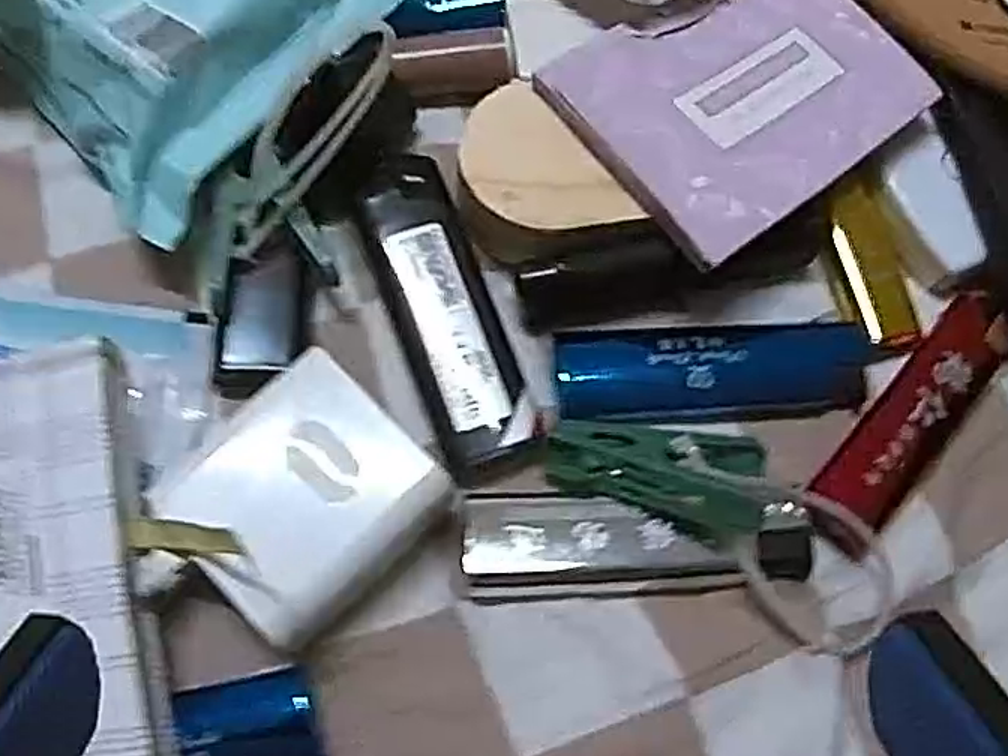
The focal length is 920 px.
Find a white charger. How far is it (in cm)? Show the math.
Location: (314, 495)
Endpoints: (212, 586), (391, 417)
Span in the image = sqrt((391 - 212)^2 + (586 - 417)^2) = 246 px
Real span: about 5.0 cm
Depth = focal length * real span / span in the image = 920 * 5.0 / 246 = 18.7 cm
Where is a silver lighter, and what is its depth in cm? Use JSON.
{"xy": [599, 551], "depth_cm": 19.5}
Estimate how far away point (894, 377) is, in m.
0.216
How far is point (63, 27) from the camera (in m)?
0.199
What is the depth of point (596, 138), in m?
0.210
